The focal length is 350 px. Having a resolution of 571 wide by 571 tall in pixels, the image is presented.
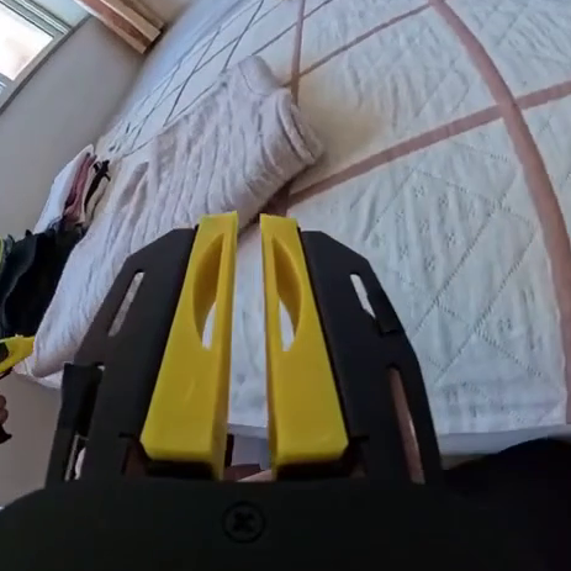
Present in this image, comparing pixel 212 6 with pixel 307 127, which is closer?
pixel 307 127

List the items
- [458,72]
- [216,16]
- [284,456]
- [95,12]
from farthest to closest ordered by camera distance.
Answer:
[95,12] → [216,16] → [458,72] → [284,456]

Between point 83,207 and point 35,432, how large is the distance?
120.8 centimetres

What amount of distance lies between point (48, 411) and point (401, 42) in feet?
6.126

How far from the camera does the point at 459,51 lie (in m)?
0.235

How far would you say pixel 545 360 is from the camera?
14.6 cm

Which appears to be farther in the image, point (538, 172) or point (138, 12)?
point (138, 12)

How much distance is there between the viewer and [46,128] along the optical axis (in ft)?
4.701

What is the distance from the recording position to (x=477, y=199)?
19.1 centimetres

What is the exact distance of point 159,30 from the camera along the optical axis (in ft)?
6.325

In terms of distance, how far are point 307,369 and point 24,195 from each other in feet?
5.965

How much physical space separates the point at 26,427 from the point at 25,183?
46.14 inches

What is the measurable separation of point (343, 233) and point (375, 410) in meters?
0.193

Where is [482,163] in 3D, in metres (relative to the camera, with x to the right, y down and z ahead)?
(0.127, -0.075, 0.195)

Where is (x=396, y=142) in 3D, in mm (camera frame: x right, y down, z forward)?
(87, -109, 248)

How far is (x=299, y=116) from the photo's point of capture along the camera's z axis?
10.58 inches

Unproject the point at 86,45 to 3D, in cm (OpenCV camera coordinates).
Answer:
(-124.1, -152.8, 165.1)

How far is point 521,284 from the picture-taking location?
164 millimetres

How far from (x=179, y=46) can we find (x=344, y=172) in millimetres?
1455

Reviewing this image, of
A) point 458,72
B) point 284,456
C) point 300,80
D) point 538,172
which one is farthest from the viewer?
point 300,80

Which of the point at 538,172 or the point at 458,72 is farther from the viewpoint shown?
the point at 458,72

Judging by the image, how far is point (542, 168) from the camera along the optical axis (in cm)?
16.7

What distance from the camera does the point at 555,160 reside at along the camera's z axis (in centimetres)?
16.1
